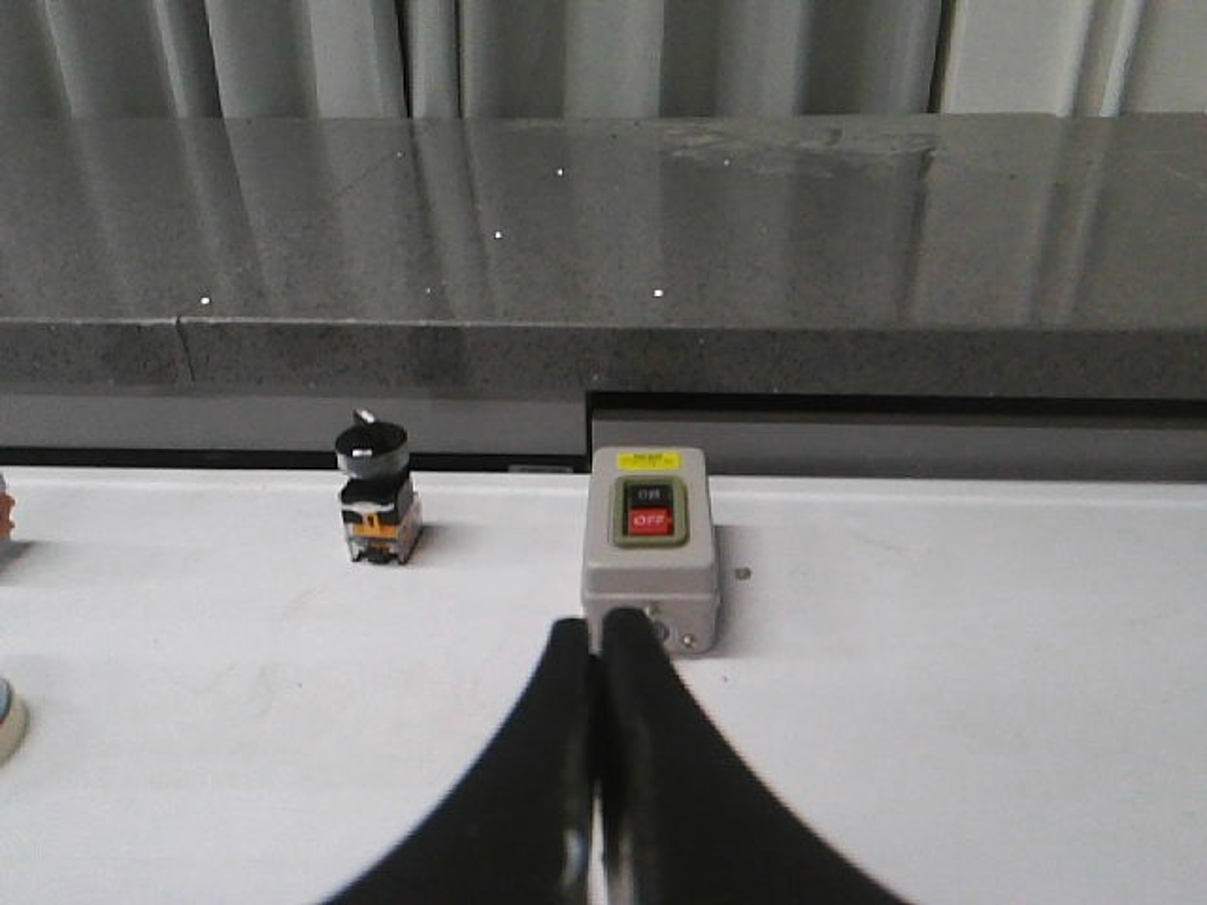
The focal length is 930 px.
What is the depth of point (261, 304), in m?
0.521
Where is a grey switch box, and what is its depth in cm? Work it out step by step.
Pixel: (647, 545)
Edge pixels: (585, 550), (715, 550)
Span in pixels = 715 - 585 = 130 px
True span ≈ 5.5 cm
Distance = focal length · true span / span in pixels = 930 · 5.5 / 130 = 39.3 cm
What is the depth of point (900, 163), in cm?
78.9
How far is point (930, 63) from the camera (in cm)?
101.0
